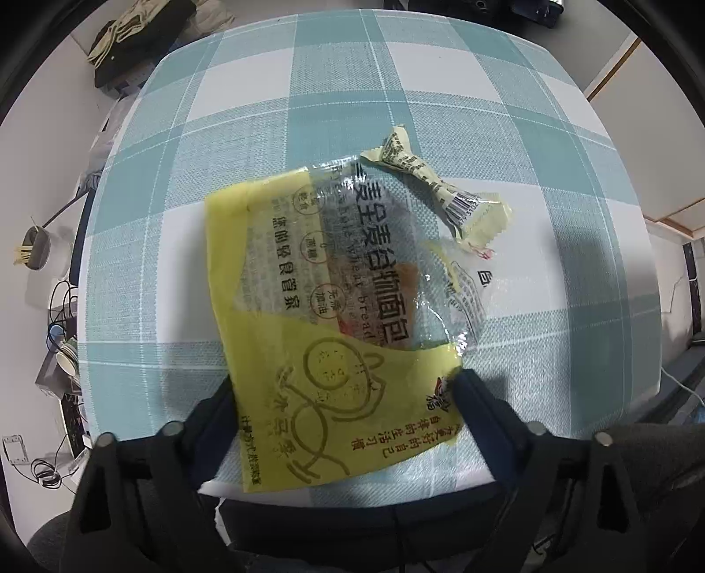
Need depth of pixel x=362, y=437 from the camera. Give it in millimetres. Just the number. 93
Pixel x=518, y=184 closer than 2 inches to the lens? no
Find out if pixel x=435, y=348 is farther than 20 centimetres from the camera no
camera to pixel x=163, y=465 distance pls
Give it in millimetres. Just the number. 49
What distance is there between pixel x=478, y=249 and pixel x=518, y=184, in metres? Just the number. 0.053
